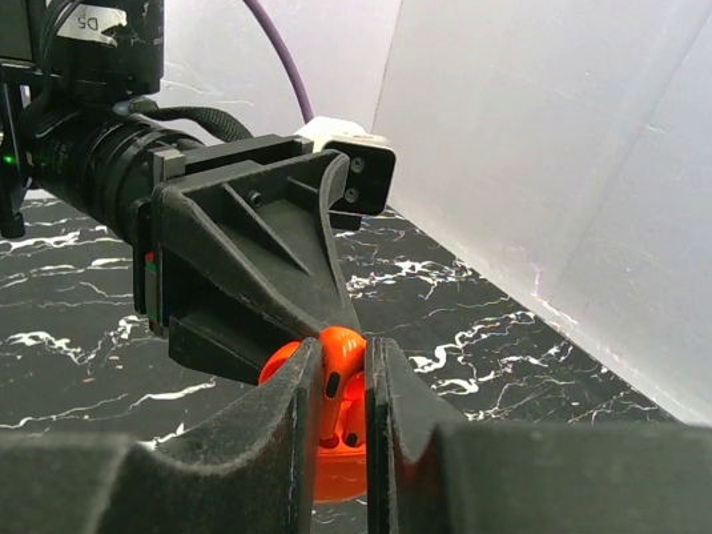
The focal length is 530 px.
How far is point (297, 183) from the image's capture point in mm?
224

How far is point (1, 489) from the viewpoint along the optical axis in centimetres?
3.1

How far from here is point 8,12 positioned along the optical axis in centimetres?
21.9

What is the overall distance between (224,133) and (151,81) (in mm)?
39

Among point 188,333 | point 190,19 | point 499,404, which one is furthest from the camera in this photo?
point 190,19

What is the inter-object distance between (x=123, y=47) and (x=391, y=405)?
8.17 inches

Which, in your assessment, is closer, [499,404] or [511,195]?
[499,404]

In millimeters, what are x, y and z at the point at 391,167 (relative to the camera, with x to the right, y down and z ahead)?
(20, -55, 290)

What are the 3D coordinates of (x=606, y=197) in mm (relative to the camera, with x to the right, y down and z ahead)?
(279, -77, 576)

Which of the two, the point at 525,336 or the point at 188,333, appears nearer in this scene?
the point at 188,333

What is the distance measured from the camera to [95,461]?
0.032 meters

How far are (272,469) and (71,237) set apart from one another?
569 millimetres

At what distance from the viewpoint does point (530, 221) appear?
0.655m

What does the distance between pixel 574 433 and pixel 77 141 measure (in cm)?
26.1

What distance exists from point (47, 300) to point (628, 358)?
0.584 meters

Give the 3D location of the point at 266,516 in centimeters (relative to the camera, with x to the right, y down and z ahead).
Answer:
(-1.0, 2.7, 5.6)

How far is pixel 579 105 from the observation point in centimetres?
58.9

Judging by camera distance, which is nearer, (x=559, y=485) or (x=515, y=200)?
(x=559, y=485)

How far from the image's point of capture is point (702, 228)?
500mm

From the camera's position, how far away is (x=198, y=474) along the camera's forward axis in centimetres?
4.2

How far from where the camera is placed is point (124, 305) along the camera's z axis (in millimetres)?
474

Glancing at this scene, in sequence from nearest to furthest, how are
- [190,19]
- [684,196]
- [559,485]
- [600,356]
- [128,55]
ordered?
[559,485]
[128,55]
[684,196]
[600,356]
[190,19]

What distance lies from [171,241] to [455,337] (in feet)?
1.326
